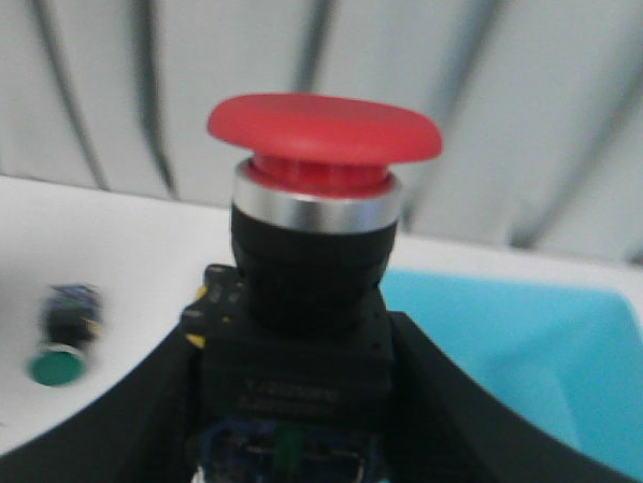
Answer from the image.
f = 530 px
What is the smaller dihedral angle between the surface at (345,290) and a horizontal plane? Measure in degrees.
81 deg
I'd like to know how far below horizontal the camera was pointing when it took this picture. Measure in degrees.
47 deg
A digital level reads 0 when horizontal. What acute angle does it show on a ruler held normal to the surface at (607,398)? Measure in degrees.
5 deg
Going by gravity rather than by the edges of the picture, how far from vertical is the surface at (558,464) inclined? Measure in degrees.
50 deg
